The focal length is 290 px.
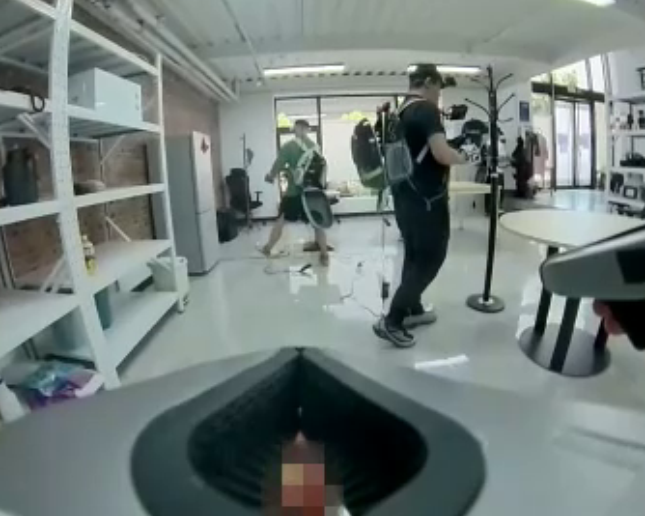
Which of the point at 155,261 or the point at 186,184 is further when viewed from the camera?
the point at 186,184

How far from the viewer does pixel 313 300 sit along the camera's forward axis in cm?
237.4

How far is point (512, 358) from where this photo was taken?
1.495 metres

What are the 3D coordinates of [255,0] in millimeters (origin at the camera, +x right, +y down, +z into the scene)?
(-648, -2583, 2233)

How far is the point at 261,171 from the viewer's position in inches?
204.70

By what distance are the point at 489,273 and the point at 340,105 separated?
4105 mm

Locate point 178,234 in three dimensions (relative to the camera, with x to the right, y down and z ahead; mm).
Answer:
(-1456, -210, 2761)

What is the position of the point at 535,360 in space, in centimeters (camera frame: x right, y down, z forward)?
(117.0, 59.2, 142.7)

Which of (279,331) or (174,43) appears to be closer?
(279,331)

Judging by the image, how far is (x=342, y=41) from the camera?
3.212 m

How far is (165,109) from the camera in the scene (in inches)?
117.18

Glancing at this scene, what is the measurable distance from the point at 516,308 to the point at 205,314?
7.609 ft

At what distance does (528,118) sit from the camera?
4.757 metres

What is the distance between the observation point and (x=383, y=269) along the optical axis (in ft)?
9.592

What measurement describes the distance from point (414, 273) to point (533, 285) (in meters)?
1.516

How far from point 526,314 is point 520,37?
3796mm

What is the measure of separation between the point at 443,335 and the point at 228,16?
3.683 metres

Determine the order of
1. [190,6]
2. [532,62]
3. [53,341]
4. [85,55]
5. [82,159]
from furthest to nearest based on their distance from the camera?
[532,62] > [190,6] > [82,159] > [53,341] > [85,55]

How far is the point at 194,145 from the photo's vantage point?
2.526 m

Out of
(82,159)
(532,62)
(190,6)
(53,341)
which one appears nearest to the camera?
(53,341)

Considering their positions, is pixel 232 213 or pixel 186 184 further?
pixel 232 213

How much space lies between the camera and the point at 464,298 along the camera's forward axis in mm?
2235

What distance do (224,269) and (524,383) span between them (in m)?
2.788
